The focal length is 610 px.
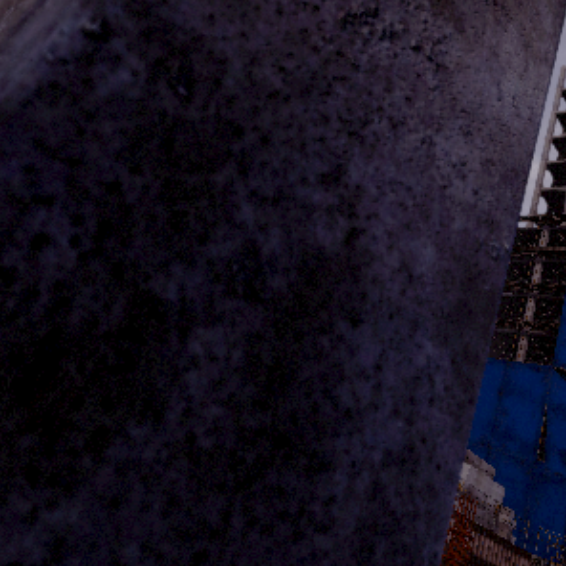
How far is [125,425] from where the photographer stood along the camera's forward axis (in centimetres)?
43

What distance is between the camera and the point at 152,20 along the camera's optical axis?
41 cm

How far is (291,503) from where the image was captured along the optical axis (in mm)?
538

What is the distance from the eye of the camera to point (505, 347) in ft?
215

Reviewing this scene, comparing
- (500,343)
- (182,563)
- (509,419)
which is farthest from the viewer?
(500,343)

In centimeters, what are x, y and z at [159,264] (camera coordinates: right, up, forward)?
(-8, 2, 44)

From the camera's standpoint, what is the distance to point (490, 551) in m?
30.7

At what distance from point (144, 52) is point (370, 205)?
271 millimetres

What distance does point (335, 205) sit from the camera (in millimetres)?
559

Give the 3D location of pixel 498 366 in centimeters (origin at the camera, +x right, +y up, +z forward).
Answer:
(2023, -745, 5853)

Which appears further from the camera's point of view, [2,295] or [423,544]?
[423,544]

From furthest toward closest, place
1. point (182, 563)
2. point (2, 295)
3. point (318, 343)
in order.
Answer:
point (318, 343)
point (182, 563)
point (2, 295)

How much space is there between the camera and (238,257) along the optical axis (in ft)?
1.58

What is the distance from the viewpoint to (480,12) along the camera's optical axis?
0.74 m

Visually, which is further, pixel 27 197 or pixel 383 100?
pixel 383 100

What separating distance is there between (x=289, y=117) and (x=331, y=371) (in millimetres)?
228

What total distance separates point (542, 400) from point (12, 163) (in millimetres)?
59520

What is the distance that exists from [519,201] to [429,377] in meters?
0.31

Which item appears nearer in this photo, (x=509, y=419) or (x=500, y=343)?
(x=509, y=419)

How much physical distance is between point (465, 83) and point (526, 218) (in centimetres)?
6916

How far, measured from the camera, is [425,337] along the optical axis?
2.19 feet

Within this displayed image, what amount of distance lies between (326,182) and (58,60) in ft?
0.84

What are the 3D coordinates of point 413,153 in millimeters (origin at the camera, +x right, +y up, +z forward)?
(143, 141, 644)
